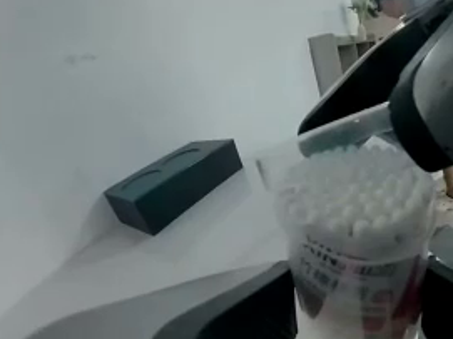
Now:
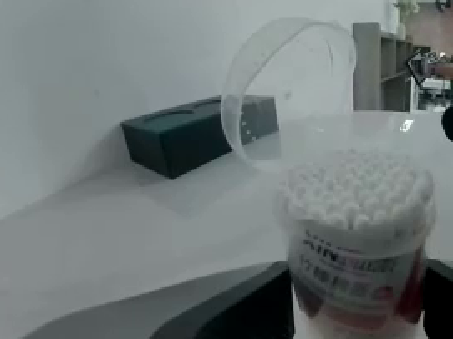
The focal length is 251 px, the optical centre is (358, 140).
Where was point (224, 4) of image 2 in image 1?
[172, 60]
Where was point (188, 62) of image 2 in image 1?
[150, 123]
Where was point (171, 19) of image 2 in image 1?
[125, 89]
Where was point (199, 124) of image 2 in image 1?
[169, 181]
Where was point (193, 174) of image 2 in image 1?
[174, 225]
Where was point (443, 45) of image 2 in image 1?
hidden
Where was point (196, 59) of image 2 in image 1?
[157, 118]
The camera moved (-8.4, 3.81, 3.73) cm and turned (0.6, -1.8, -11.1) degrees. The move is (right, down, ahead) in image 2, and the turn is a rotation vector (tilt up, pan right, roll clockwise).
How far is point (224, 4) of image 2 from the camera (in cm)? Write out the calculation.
Match in image 1: (172, 60)
Lens distortion: too large to triangulate
Depth by eye ≈ 48.0 cm
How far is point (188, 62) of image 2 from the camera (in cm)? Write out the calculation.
Match in image 1: (150, 123)
Lens distortion: too large to triangulate
Depth by eye ≈ 42.7 cm
